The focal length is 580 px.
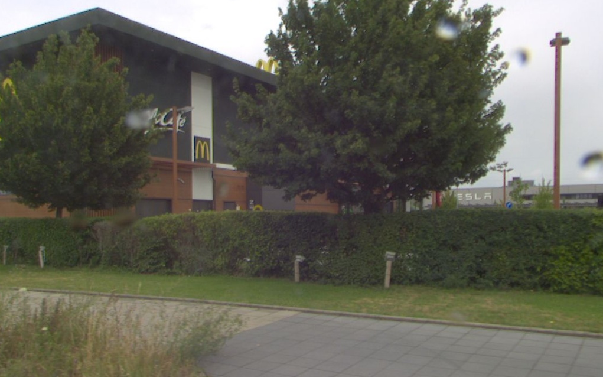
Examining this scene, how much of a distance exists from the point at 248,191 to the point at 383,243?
23.0 m

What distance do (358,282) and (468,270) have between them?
2037 mm

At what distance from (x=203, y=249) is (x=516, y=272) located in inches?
274

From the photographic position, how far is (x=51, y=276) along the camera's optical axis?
1322cm

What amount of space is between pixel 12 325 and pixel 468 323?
518 centimetres

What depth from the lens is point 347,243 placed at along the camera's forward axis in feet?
37.3

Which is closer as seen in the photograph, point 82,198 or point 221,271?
point 221,271

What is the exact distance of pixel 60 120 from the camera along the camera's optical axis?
15.2 meters

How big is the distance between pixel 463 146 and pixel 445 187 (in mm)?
1125

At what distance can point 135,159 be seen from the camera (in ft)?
56.3

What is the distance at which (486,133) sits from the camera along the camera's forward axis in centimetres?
1045

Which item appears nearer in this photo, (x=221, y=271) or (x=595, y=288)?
(x=595, y=288)

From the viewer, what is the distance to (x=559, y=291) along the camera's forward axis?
32.0ft

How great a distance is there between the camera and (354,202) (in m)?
10.9

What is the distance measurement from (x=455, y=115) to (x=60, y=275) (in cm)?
968

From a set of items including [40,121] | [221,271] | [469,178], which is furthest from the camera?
[40,121]

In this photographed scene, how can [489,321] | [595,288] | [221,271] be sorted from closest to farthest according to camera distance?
[489,321], [595,288], [221,271]

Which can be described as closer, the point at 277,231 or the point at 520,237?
the point at 520,237

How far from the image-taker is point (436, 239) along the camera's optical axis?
1061cm

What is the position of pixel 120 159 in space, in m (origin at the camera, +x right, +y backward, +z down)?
(-5.40, -17.22, -0.83)

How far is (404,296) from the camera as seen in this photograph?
366 inches

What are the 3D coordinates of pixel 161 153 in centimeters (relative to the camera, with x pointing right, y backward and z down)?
(-673, -2772, -157)

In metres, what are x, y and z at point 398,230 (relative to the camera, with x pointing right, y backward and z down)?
(1.85, -11.13, 0.78)
